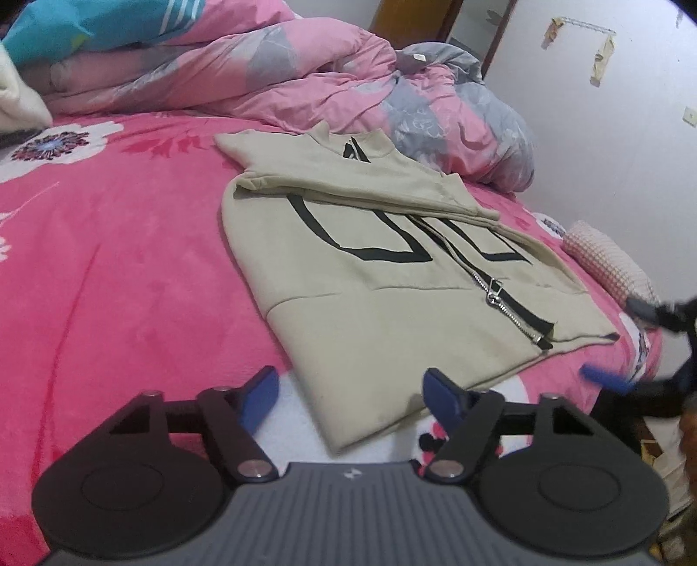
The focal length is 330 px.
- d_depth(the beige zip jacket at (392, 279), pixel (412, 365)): 7.1 centimetres
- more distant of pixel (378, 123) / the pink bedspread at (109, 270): pixel (378, 123)
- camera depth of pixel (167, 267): 18.7 centimetres
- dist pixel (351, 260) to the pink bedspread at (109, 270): 17.9 centimetres
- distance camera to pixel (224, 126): 50.0 centimetres
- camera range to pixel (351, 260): 25.6 centimetres
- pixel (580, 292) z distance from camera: 38.9 centimetres
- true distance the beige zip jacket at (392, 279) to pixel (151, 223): 19.9 centimetres
